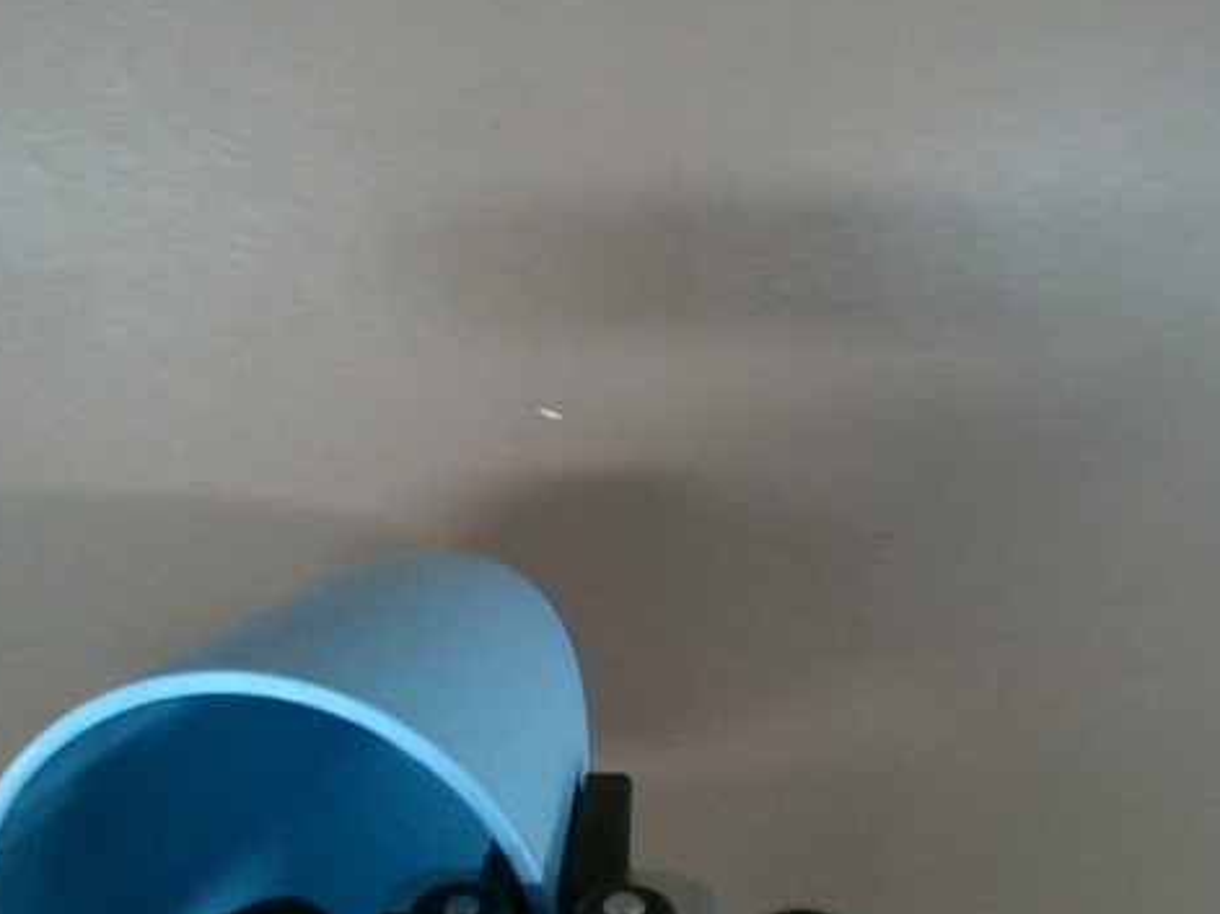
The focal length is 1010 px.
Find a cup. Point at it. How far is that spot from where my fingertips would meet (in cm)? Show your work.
Where the fingertips would meet: at (569, 872), depth ≈ 16.4 cm
Cup: at (288, 819), depth ≈ 19.3 cm
Ahead = object depth - fingertip depth = 19.3 - 16.4 = 2.9 cm
Right of the fingertips ≈ -5.6 cm
Down from the fingertips ≈ 0.1 cm
Distance = √(ahead² + right² + down²) = √(2.9² + (-5.6)² + 0.1²) = 6.3 cm
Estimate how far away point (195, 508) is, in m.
0.249
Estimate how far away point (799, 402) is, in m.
0.264
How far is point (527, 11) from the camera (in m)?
0.231
